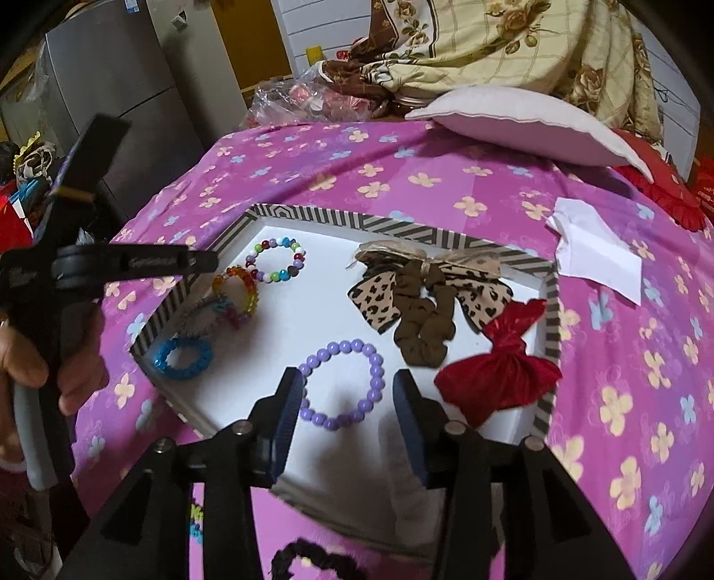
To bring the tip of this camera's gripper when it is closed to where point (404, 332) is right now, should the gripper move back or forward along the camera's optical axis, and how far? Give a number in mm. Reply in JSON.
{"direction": "forward", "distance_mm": 58}

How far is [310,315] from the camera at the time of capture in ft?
0.772

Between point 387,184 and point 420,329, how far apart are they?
0.242 metres

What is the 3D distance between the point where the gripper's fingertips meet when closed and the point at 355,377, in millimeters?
67

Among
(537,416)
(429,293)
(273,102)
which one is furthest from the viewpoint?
(273,102)

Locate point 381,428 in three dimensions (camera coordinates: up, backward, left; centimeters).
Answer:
(-8.2, -16.8, -2.5)

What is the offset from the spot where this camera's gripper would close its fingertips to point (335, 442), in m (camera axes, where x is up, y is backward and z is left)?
(-0.056, -0.038, 0.007)

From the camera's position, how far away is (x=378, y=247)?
0.219m

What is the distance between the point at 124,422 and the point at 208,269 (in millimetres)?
197

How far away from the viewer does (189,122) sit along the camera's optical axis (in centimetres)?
100.3

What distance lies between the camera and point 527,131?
27.2 cm

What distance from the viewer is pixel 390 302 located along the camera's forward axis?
0.222 m

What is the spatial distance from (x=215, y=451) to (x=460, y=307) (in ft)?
0.662

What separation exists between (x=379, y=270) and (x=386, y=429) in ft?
0.432

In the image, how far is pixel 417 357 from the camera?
0.576ft

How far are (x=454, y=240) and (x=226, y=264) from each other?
0.810ft

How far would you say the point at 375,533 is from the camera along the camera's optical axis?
124mm

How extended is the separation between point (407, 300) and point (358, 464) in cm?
12.3

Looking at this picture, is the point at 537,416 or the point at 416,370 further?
the point at 416,370

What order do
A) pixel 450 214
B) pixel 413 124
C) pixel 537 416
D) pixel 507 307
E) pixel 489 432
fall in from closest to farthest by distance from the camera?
pixel 537 416, pixel 489 432, pixel 507 307, pixel 450 214, pixel 413 124

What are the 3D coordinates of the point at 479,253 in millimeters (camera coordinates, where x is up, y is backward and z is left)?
(41, -196, -107)

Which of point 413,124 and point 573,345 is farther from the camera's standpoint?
point 413,124

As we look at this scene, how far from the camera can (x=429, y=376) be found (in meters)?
0.183

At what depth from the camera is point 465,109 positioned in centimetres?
28.5

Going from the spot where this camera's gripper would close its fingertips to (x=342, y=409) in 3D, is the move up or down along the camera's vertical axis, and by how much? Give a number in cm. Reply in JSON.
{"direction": "down", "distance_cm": 3.6}

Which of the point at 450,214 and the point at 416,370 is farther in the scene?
the point at 450,214

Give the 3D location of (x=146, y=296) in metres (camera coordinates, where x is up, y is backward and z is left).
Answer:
(0.011, -0.308, 0.276)
